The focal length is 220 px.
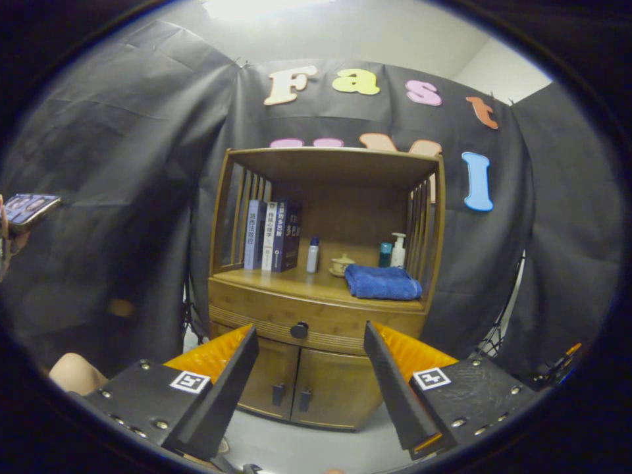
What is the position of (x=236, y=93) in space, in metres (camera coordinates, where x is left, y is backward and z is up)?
(0.419, -0.840, 0.884)

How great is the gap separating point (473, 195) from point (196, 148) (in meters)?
1.210

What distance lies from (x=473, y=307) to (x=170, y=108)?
5.307 feet

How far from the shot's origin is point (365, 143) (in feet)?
2.661

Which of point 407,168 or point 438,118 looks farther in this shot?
point 438,118

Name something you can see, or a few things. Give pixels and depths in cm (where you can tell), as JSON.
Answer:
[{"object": "folded blue towel", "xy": [382, 282], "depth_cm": 47.5}, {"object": "knee", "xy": [76, 373]}, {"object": "small white bottle", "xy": [313, 255], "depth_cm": 72.5}, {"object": "countertop", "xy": [295, 280], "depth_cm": 60.2}, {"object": "wooden cabinet", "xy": [321, 316], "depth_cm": 44.2}, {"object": "white pump bottle", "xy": [398, 250], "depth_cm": 67.7}]

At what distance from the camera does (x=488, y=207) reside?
0.735 m

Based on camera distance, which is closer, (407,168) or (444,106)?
(407,168)

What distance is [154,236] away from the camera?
24.80 inches

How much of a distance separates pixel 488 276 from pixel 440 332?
373mm

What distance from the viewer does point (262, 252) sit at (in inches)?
28.09

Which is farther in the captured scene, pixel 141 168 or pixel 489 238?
pixel 489 238

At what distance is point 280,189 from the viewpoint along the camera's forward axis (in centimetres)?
86.6

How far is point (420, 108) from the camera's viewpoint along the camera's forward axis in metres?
0.769

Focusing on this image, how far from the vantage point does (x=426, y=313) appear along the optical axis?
404 mm

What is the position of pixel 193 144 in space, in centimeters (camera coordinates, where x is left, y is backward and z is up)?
(50.0, -71.0, 44.6)

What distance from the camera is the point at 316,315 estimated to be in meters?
0.444

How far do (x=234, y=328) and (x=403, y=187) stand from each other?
74.2 cm
